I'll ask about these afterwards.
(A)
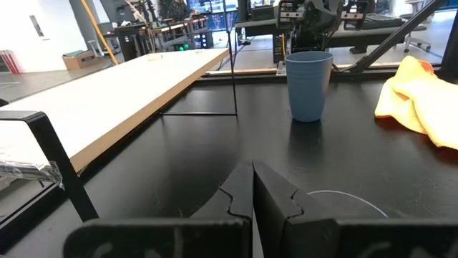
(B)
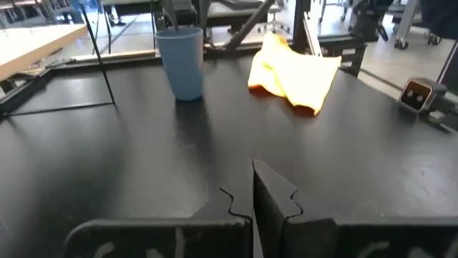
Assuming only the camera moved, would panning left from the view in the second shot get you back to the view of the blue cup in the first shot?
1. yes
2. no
1
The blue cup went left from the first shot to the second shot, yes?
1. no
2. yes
2
